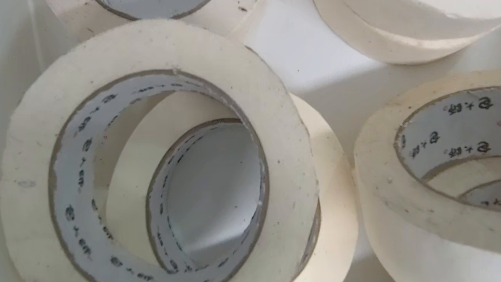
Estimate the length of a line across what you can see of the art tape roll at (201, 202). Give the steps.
True size ≈ 11.4 cm
Opposite edges: (6, 141), (308, 236)
Apparent size = √((308 - 6)² + (236 - 141)²) = 317 px
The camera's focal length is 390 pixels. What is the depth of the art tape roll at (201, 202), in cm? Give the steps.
Distance = focal length · true size / apparent size = 390 · 11.4 / 317 = 14.0 cm
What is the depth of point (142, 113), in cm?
18.2
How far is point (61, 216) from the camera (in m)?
0.143
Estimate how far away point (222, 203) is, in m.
0.209
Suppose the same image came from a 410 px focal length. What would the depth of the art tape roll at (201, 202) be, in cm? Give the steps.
Distance = focal length · true size / apparent size = 410 · 11.4 / 317 = 14.7 cm
